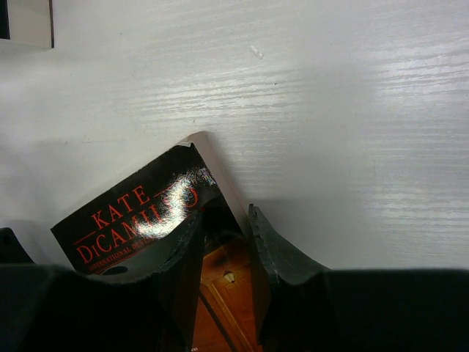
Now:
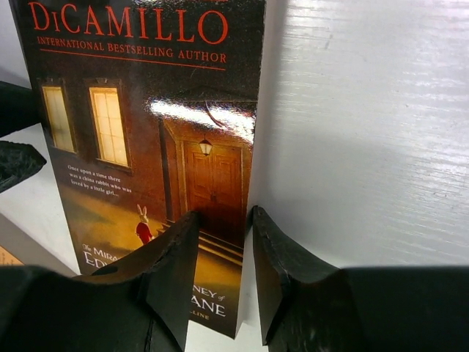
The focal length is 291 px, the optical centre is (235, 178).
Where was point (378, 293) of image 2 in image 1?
on the gripper
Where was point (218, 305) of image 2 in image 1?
out of view
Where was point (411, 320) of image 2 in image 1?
on the gripper
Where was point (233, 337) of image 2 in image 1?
out of view
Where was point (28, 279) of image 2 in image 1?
on the gripper
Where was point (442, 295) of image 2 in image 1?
on the gripper
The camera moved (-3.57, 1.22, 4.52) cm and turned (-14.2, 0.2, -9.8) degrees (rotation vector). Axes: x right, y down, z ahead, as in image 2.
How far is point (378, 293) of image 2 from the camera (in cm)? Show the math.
In image 1: it moves with the camera, so can't triangulate
Depth ≈ 3.2 cm
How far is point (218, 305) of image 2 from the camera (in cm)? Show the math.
In image 1: out of view, so can't triangulate
Depth ≈ 16.4 cm
